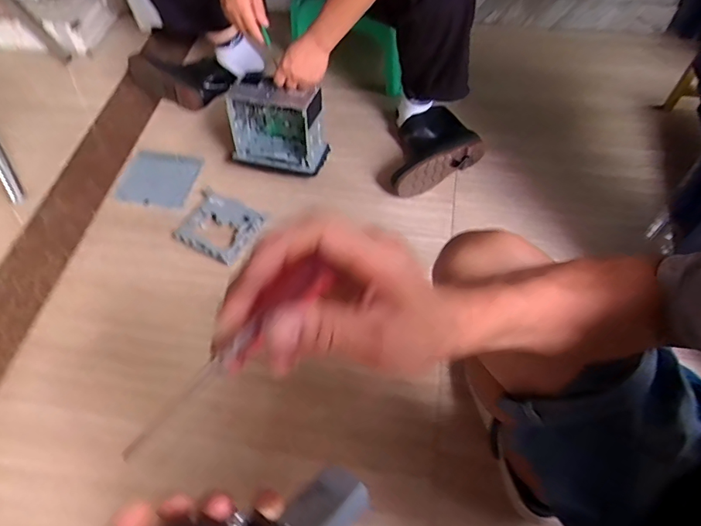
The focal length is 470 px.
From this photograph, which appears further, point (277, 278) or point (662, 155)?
point (662, 155)

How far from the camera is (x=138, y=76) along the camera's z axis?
1218 millimetres

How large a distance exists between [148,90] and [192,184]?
334 mm

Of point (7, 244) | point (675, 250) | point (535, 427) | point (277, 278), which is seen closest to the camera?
point (277, 278)

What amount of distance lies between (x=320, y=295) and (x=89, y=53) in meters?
1.387

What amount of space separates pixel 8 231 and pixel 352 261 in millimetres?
1118

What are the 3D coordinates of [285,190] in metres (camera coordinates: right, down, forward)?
(-0.150, -0.168, 1.096)

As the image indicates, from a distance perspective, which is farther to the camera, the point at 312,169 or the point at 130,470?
the point at 312,169

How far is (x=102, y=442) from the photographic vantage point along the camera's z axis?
0.794 m

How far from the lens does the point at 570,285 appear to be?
0.352 m

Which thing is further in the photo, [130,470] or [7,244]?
[7,244]

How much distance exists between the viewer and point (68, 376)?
85.2 cm

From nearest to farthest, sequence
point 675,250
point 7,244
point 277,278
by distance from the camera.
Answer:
point 277,278 < point 675,250 < point 7,244

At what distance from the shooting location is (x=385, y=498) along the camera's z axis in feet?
2.449

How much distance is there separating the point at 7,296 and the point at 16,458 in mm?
345

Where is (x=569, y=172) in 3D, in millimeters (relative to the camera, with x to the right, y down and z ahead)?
(540, -222, 1163)

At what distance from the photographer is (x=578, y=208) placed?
110.7cm

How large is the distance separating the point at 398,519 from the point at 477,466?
0.148 metres

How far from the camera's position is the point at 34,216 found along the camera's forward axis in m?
1.067

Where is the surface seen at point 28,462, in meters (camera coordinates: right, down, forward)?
(-0.534, 0.331, 0.783)

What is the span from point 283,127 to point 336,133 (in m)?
0.125

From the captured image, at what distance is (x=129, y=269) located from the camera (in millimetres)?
972

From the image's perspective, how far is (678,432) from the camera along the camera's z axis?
404mm
